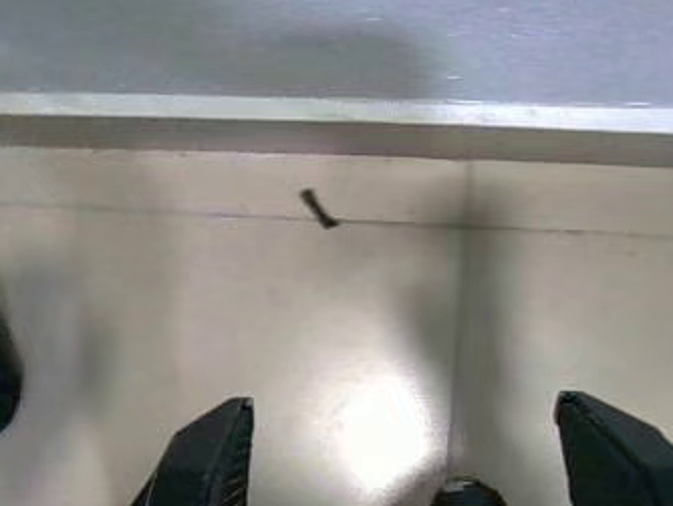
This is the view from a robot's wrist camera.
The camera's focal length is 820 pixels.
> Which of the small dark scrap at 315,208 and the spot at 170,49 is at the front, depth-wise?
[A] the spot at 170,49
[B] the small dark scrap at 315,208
A
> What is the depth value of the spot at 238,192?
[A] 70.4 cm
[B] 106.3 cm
A
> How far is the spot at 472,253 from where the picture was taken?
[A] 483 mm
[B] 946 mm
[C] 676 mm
C
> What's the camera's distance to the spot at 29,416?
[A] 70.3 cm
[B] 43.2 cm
A
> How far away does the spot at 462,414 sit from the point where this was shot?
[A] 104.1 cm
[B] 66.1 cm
B
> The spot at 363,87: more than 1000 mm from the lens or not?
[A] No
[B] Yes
A
